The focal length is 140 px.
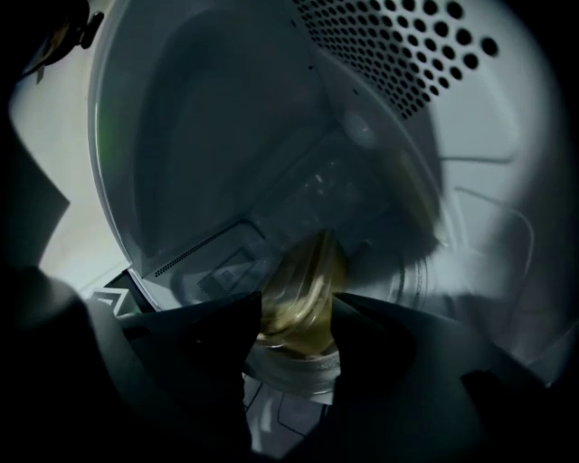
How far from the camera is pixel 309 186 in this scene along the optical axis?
0.854ft

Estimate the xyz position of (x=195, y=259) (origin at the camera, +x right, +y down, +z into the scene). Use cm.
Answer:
(-17.1, 5.6, 20.8)

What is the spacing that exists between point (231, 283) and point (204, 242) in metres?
0.099

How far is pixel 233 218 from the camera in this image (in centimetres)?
28.4

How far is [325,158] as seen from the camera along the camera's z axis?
0.737 feet

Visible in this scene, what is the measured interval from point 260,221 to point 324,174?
7.62 inches

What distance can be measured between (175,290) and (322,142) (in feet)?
1.099

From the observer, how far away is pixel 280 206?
0.307 m

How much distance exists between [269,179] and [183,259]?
20.8 centimetres

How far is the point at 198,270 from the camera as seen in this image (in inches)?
8.25

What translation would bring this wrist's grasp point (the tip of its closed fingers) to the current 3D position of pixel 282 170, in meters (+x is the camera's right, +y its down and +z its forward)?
(-0.012, -0.160, 0.138)

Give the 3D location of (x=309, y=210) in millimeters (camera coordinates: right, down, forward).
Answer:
(35, -36, 277)

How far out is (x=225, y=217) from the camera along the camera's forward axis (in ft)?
0.830

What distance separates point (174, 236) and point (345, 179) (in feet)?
0.941

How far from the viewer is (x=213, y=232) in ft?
0.810

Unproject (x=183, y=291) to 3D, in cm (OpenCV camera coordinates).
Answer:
(-17.2, 10.1, 16.9)

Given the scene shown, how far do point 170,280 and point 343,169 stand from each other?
0.332 m

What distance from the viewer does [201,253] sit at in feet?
0.720

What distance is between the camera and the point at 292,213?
300mm
